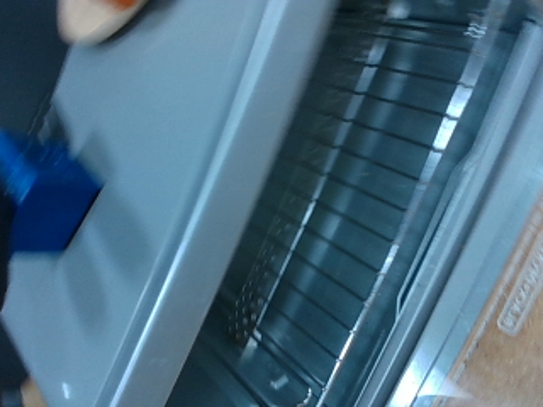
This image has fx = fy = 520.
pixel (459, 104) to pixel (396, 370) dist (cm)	16.6
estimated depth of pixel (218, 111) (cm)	22.0
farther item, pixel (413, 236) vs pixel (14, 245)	pixel (413, 236)
